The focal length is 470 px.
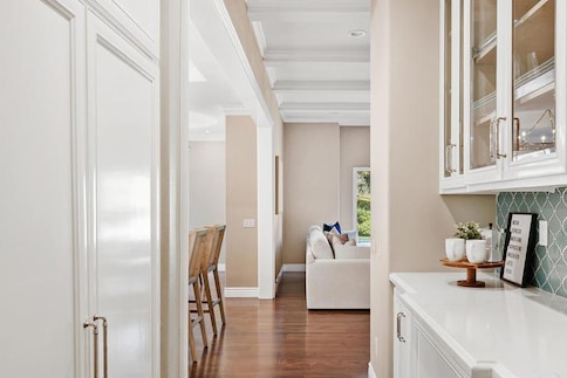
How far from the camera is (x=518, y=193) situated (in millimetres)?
2313

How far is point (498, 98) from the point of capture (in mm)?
1776

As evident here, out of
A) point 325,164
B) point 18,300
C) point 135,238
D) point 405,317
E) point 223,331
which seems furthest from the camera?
point 325,164

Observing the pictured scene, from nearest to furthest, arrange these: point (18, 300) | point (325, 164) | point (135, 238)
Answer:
point (18, 300) → point (135, 238) → point (325, 164)

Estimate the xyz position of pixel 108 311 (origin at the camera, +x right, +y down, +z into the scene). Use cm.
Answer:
(-47, 33, 129)

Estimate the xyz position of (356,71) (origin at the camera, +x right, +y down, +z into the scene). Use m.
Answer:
(0.89, -1.41, 5.70)

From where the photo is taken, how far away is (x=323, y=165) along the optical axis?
8.71 metres

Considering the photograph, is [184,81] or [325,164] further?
[325,164]

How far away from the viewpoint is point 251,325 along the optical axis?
4930 millimetres

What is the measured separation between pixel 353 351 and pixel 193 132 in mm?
6346

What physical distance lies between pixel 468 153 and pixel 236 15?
193 centimetres

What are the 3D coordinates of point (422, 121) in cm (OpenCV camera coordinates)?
(78, -38, 263)

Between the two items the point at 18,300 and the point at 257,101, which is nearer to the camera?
the point at 18,300

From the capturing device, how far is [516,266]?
85.8 inches

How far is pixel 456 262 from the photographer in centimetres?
219

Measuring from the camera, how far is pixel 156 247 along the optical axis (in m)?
1.68

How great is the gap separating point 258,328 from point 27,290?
4099 millimetres

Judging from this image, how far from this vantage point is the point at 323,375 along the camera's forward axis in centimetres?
346

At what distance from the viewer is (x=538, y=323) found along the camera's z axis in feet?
4.92

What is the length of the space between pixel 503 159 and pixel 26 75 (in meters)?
1.53

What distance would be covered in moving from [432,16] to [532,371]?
2109mm

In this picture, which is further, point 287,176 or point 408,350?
point 287,176

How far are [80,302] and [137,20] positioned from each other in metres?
0.91
